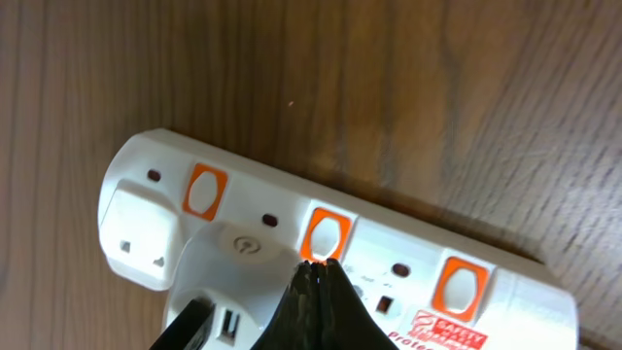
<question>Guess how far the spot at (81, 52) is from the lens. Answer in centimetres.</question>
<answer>15.6cm from the camera.</answer>
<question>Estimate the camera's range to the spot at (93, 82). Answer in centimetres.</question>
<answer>Roughly 15.9cm from the viewpoint.</answer>
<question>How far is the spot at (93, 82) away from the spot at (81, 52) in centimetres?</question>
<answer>They're about 1.5cm apart.</answer>
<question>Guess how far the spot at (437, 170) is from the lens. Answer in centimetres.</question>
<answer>Roughly 13.0cm.</answer>
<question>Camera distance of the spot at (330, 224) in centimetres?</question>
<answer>Looks like 12.6cm.</answer>
